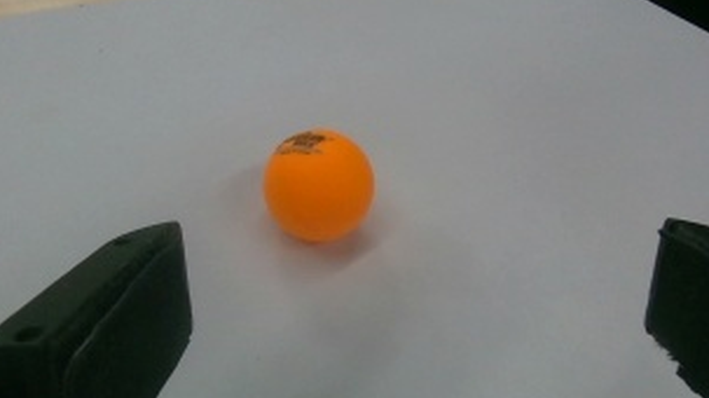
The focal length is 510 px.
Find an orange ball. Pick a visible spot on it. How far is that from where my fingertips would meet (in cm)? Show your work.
Where the fingertips would meet: pixel (411, 244), depth ≈ 11.4 cm
Orange ball: pixel (317, 172), depth ≈ 16.8 cm
Ahead = object depth - fingertip depth = 16.8 - 11.4 = 5.4 cm
Right of the fingertips ≈ -2.6 cm
Down from the fingertips ≈ -2.0 cm
Total distance = sqrt(ahead^2 + right^2 + down^2) = sqrt(5.4^2 + (-2.6)^2 + (-2.0)^2) = 6.3 cm
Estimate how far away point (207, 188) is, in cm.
20.2
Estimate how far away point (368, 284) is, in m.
0.185
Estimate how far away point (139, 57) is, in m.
0.249
